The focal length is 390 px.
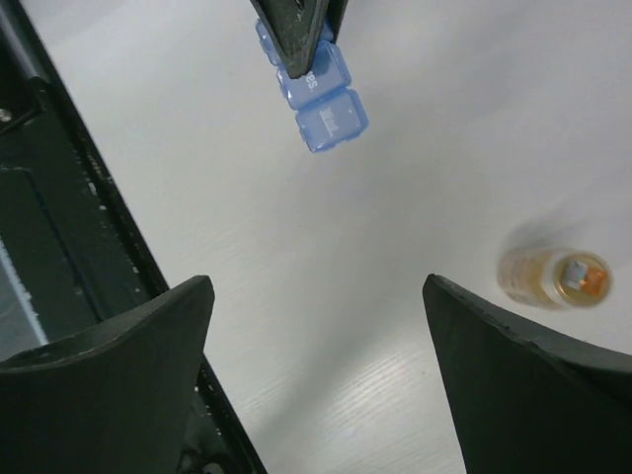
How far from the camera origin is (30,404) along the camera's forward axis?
5.7cm

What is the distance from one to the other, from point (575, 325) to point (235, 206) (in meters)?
0.336

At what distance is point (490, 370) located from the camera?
94 millimetres

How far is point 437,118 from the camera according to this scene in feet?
1.219

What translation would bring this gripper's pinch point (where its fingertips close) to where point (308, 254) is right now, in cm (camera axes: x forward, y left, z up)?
(22.7, 1.0, 0.3)

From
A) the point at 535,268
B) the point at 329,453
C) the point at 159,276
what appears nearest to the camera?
the point at 535,268

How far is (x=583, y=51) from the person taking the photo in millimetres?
359

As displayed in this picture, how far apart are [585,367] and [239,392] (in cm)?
35.9

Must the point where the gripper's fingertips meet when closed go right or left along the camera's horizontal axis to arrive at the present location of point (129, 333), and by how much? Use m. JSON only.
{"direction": "left", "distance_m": 0.043}

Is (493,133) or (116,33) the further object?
(116,33)

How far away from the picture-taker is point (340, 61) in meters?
0.227

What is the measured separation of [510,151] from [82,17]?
48.2cm

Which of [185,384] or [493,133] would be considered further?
[493,133]

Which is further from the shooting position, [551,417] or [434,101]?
[434,101]

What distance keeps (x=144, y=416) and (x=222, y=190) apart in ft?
1.046

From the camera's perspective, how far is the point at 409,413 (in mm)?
353

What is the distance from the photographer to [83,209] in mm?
409

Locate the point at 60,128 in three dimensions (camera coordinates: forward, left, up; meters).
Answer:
(0.419, 0.285, 0.121)

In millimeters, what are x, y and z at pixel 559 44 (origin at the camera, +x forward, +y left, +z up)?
(363, -227, 185)

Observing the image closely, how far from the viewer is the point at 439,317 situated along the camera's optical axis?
0.134 meters

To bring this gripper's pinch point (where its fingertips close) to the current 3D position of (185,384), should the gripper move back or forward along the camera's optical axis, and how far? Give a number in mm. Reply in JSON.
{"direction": "back", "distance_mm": 29}

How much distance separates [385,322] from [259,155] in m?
0.206

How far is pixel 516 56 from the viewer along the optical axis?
0.367m

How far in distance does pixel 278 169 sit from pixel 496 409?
32.7 cm

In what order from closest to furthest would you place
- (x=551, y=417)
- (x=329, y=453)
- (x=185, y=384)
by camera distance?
(x=551, y=417), (x=185, y=384), (x=329, y=453)

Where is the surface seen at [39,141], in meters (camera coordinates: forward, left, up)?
(0.421, 0.310, 0.108)

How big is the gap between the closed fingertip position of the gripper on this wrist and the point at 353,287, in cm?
22.4
